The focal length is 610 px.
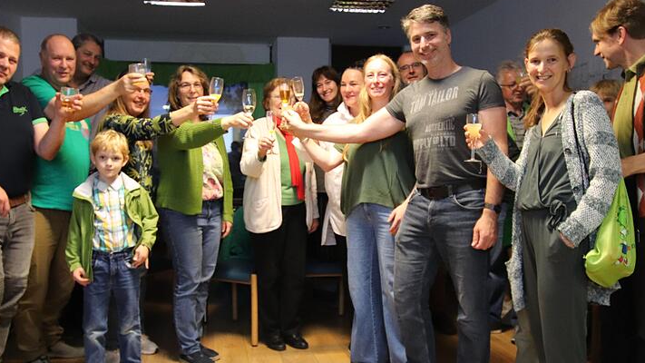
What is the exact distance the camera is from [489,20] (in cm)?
689

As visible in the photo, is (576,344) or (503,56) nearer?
(576,344)

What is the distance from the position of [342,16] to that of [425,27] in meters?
5.13

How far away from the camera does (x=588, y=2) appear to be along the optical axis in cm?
495

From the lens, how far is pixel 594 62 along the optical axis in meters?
4.84

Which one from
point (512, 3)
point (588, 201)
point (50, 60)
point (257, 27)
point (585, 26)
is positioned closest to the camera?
point (588, 201)

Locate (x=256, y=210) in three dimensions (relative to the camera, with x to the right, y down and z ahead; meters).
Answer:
(-0.38, 0.16, 3.46)

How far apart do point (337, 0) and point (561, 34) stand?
184 inches

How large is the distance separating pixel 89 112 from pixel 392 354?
185 centimetres

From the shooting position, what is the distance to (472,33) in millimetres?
7404

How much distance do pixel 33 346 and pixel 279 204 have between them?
1.46 m

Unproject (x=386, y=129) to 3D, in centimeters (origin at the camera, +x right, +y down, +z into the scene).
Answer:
(30, -24, 282)

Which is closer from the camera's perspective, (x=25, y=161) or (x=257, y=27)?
(x=25, y=161)

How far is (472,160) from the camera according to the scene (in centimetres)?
229

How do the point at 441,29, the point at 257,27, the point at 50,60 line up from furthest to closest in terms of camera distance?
the point at 257,27, the point at 50,60, the point at 441,29

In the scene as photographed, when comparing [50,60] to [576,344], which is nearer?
[576,344]

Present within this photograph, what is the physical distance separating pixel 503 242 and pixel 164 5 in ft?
16.0

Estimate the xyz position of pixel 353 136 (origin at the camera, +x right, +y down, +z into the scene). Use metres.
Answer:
(0.15, -0.21, 2.87)

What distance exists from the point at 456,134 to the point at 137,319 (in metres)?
1.68

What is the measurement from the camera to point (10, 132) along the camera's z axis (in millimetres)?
2598

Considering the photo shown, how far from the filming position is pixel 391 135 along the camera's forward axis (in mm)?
2886

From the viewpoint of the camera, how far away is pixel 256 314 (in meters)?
3.65

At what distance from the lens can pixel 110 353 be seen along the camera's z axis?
10.6ft
